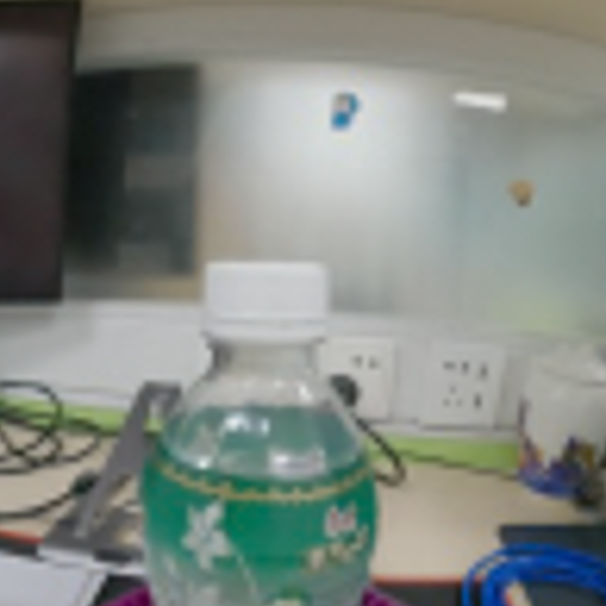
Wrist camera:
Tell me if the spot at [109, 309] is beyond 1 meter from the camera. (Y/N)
N

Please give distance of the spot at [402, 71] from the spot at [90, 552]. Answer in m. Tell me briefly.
I'd say 0.523 meters.

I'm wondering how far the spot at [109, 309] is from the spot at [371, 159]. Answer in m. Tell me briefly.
Straight line: 0.310 meters.

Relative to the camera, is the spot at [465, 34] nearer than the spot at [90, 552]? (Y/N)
N

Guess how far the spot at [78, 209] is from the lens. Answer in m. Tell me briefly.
The camera is 0.557 meters from the spot at [78, 209].

